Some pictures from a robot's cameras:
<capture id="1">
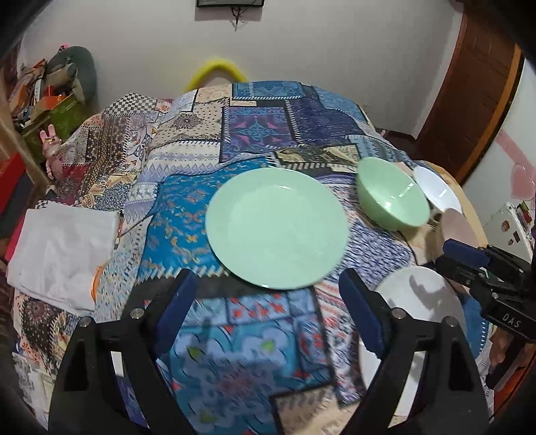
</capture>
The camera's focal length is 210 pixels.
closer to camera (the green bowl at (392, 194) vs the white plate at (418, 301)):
white plate
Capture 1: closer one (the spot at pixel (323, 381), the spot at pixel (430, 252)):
spot at pixel (323, 381)
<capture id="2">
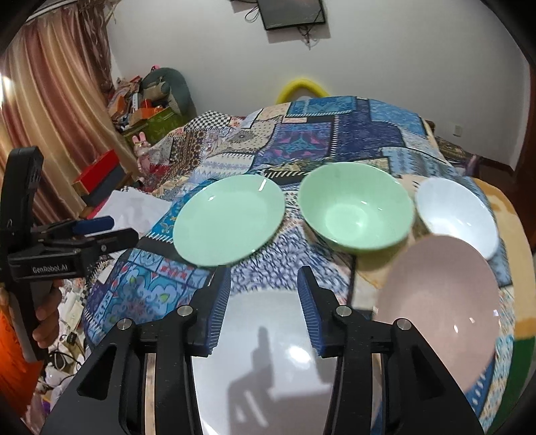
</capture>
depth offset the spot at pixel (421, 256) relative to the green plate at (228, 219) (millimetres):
-172
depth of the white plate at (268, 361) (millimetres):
165
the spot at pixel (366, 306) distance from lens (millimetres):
175
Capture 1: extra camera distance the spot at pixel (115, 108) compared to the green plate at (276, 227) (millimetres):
280
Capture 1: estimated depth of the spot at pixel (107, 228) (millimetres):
368
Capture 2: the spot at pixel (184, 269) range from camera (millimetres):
275
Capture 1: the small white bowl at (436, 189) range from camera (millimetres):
349
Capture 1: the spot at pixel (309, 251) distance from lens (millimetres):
248
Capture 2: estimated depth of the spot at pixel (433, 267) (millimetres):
151
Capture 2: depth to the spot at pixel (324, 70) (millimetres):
1059
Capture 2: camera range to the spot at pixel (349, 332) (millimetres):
62
